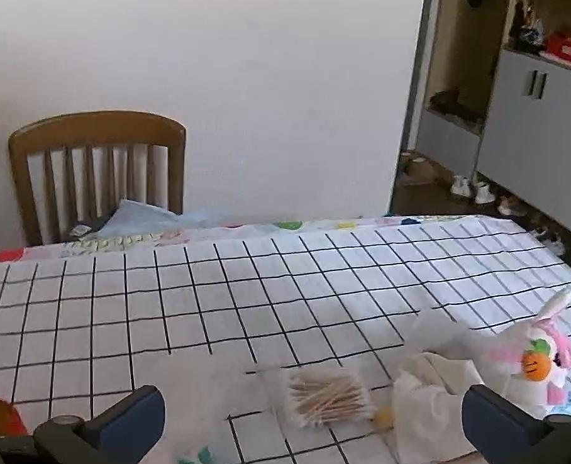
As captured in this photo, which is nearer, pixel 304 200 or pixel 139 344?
pixel 139 344

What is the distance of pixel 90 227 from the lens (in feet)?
3.431

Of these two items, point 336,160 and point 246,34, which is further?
point 336,160

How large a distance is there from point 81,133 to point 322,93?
0.668 metres

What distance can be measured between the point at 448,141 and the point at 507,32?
2.792ft

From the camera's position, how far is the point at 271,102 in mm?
1275

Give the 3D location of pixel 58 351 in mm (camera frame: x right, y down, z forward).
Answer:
(-220, 110, 406)

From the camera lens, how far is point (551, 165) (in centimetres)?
217.1

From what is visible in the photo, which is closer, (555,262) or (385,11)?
(555,262)

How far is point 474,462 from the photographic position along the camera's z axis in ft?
1.068

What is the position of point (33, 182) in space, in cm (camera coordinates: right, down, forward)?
(-64.5, -13.9, 108.4)

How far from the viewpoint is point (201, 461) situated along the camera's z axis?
0.981 feet

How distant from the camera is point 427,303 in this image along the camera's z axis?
1.713 feet

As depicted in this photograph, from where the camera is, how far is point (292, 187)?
1.423 meters

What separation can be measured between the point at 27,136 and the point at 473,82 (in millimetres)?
2726

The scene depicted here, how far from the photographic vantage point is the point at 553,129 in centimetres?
212.0

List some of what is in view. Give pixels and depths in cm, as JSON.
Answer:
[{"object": "wooden chair", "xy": [99, 173], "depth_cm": 114.5}, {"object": "crumpled white cloth", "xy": [429, 400], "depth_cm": 34.1}]

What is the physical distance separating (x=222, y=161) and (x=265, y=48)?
33.5cm
